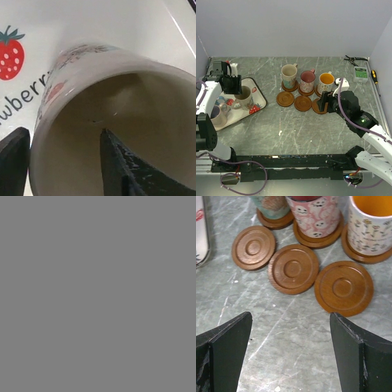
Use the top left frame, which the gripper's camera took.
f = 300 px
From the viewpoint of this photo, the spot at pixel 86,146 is 0.220 metres away.
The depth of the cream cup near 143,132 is 0.209 metres.
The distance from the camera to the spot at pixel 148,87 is 0.207 metres.
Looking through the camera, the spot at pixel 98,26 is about 0.251 metres away.
